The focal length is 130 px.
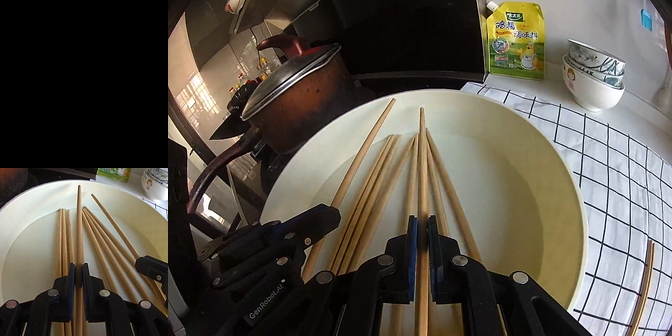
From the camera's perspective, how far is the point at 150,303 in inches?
2.79

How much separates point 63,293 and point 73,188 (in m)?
0.178

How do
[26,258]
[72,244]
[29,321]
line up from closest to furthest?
[29,321] < [26,258] < [72,244]

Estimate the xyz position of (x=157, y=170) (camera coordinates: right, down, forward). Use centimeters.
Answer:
(23.2, -23.9, 30.6)

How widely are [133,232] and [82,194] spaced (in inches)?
4.77

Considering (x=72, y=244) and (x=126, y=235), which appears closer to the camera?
(x=72, y=244)

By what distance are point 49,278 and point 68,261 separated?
3.5 centimetres

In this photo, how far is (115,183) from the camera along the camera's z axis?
40.6 centimetres

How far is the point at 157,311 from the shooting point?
0.210 feet

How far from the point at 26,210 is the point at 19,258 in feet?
0.228

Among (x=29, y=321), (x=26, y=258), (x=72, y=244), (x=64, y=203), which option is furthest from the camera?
(x=64, y=203)

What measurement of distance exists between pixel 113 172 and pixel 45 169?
0.232 meters

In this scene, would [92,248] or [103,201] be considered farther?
[103,201]

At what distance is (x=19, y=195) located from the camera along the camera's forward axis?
0.147 meters

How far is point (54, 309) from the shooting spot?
0.073 meters

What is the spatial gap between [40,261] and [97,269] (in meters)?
0.078

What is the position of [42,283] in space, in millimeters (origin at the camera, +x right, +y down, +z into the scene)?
(-50, 40, 156)

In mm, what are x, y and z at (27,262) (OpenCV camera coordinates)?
(-73, 16, 165)

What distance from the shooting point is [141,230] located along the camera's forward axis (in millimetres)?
246

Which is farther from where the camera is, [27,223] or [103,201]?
[103,201]

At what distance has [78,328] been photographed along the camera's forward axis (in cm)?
12.9

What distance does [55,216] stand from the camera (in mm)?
216

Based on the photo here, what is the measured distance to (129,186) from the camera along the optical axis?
0.419 meters
